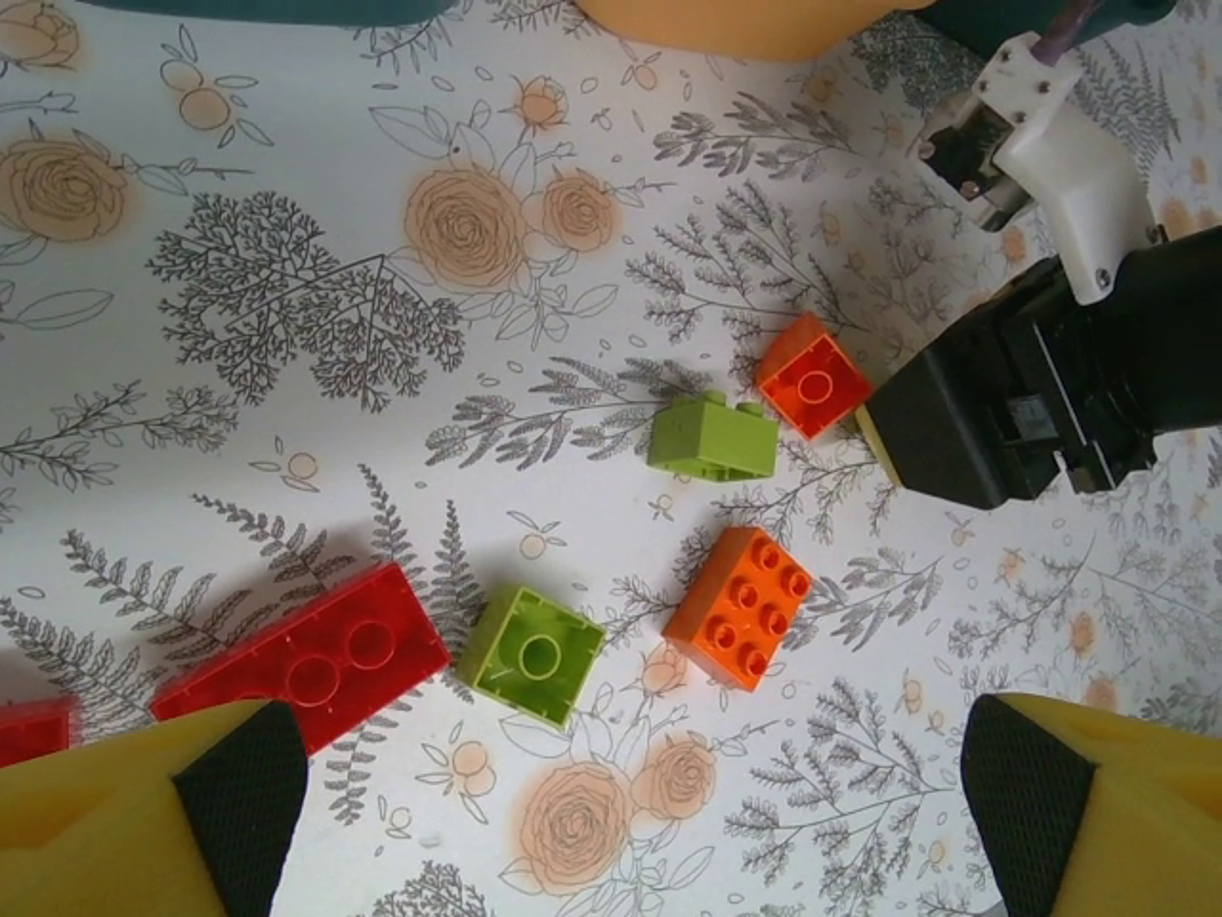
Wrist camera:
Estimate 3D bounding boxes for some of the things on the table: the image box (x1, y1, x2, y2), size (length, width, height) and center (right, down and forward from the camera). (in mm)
1. green toy brick: [456, 586, 603, 728]; [35, 31, 23]; [-26, 57, 223] mm
2. green toy brick: [647, 392, 779, 481]; [33, 26, 32]; [33, -6, 256] mm
3. orange toy brick: [663, 527, 811, 692]; [49, 34, 23]; [43, 52, 260] mm

